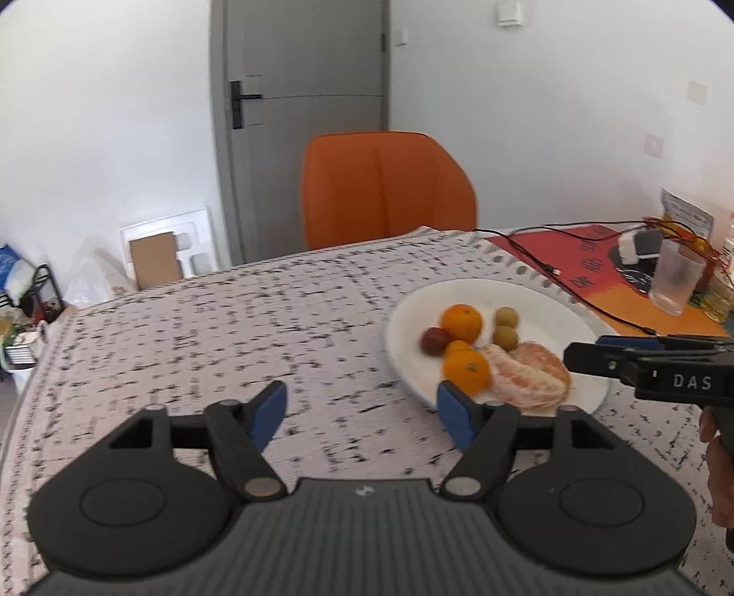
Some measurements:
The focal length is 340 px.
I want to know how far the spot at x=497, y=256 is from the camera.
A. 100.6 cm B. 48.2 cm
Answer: B
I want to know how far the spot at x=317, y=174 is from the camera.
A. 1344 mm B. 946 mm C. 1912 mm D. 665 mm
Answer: D
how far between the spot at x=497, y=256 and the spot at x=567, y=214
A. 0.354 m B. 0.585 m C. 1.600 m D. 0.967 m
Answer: B
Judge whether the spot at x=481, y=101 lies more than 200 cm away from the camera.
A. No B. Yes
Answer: A
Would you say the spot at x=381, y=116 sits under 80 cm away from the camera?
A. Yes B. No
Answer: B
